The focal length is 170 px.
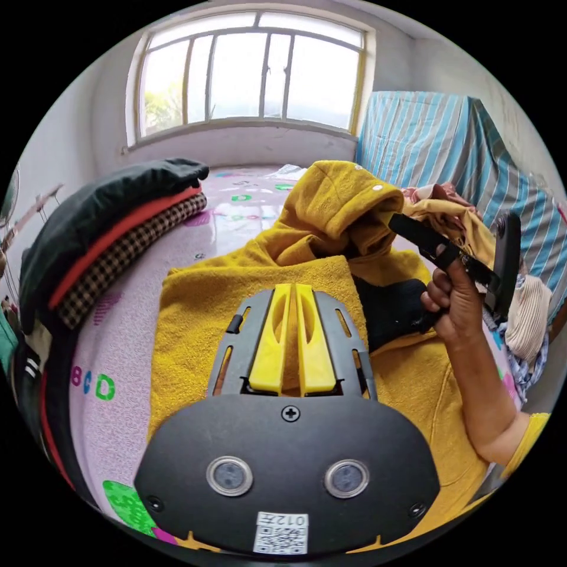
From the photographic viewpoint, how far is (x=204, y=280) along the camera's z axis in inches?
8.47

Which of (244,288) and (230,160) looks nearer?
(244,288)

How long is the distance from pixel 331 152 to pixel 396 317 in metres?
1.91

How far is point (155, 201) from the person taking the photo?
1.019 ft

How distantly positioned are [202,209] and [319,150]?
156.1 centimetres

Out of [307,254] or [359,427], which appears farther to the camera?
[307,254]

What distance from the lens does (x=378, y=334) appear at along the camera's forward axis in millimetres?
178

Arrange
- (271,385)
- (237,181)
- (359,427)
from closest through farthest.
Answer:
(359,427) < (271,385) < (237,181)

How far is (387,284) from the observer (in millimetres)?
277

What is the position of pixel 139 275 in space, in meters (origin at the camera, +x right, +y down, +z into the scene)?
(-0.323, -0.028, 0.280)

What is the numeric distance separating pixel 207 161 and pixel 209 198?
1157 millimetres

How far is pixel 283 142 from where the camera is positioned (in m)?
1.26

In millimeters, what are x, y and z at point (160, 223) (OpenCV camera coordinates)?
(-338, -174, 350)

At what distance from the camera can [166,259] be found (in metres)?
0.32

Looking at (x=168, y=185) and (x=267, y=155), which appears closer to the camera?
(x=168, y=185)

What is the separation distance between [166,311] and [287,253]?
21.0cm

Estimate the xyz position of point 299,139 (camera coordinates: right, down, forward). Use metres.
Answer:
(0.127, -1.477, 1.256)

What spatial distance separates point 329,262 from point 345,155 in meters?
1.93

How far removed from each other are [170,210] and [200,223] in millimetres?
104

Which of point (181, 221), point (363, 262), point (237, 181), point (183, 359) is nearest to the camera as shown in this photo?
point (183, 359)

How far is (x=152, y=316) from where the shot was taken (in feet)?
0.73

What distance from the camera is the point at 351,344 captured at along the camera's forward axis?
7.8 cm

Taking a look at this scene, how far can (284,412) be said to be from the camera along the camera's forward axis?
0.156ft
